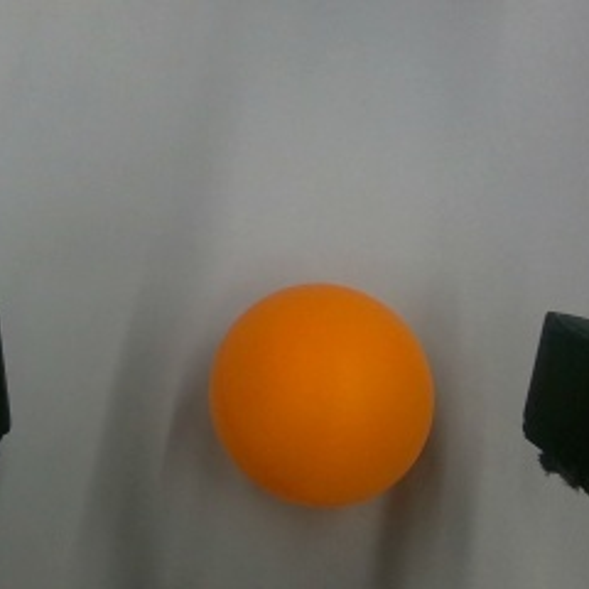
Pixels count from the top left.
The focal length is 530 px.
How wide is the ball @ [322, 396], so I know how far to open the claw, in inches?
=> 1.5 in
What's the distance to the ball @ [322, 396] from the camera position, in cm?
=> 8.4 cm from the camera.
